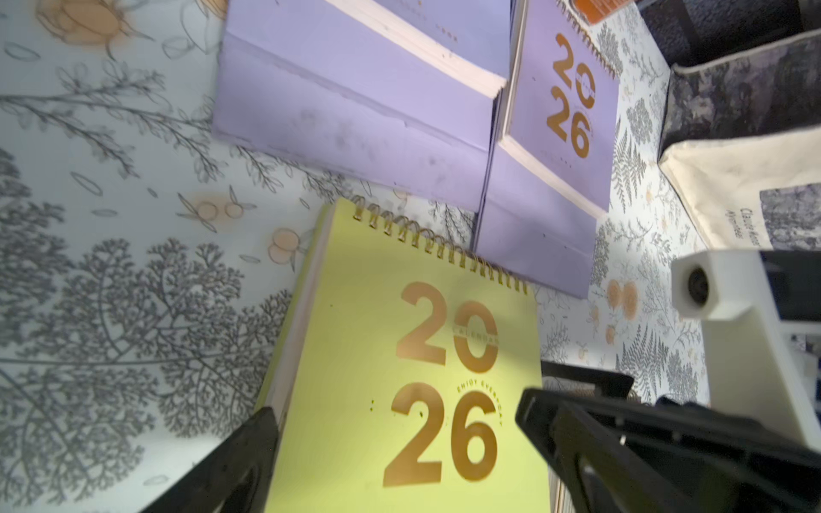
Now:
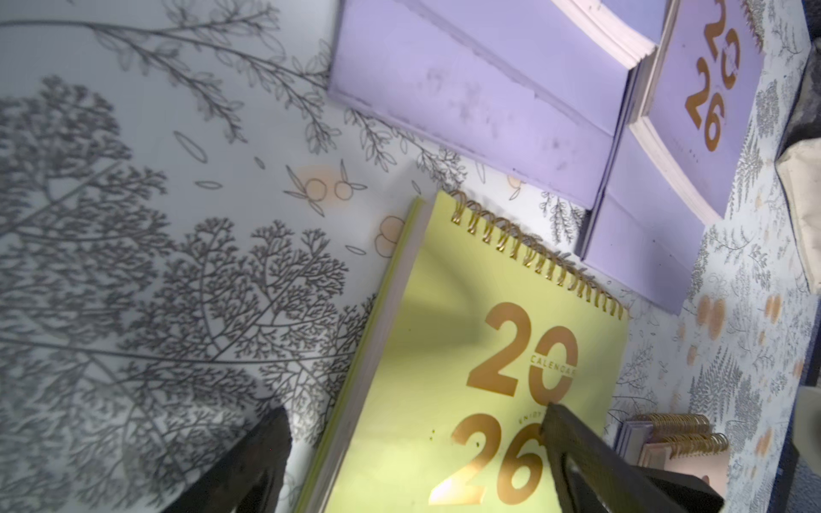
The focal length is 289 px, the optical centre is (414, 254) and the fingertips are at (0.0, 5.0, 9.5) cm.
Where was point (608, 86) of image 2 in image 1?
[476, 113]
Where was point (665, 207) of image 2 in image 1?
[549, 206]
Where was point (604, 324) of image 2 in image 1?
[512, 298]
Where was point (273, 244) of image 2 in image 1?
[169, 258]
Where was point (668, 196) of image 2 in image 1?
[550, 197]
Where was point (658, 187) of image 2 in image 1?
[538, 190]
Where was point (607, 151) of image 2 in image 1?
[484, 164]
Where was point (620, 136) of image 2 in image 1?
[493, 151]
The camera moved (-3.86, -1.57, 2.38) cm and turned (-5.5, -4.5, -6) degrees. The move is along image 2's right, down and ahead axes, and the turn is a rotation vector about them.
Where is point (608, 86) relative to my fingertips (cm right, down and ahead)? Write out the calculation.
Match in image 1: (476, 113)
Lens distortion: small
Without the rotation = (476, 113) rotated by (5.5, 4.5, 6) degrees = (521, 82)
Parallax in x = 521 - 608 = -87 px
Pixels from centre = 521 - 414 = 107 px
Depth = (focal length × move right - pixels from centre × move ahead) / parallax = (289 × (-3.86) - 107 × 2.38) / (-87) = (-1115.54 - 254.66) / (-87) = -1370.2 / (-87) = 15.7 cm
Right of the camera ≈ 10.6 cm
Down from the camera ≈ -8.6 cm
From the fingertips = (right, down, depth) - fingertips = (10.6, -8.6, 15.7) - (0.0, 5.0, 9.5) = (10.6, -13.6, 6.2) cm
Between the fingers? no
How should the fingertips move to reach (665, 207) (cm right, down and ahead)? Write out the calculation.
Match in image 1: (549, 206)
Lens distortion: small
Without the rotation = (549, 206) rotated by (5.5, 4.5, 6) degrees = (587, 191)
Parallax in x = 587 - 665 = -78 px
Pixels from centre = 587 - 414 = 173 px
Depth = (focal length × move right - pixels from centre × move ahead) / parallax = (289 × (-3.86) - 173 × 2.38) / (-78) = (-1115.54 - 411.74) / (-78) = -1527.28 / (-78) = 19.6 cm
Right of the camera ≈ 17.1 cm
Down from the camera ≈ -3.0 cm
From the fingertips = (right, down, depth) - fingertips = (17.1, -3.0, 19.6) - (0.0, 5.0, 9.5) = (17.1, -8.0, 10.1) cm
Between the fingers? no
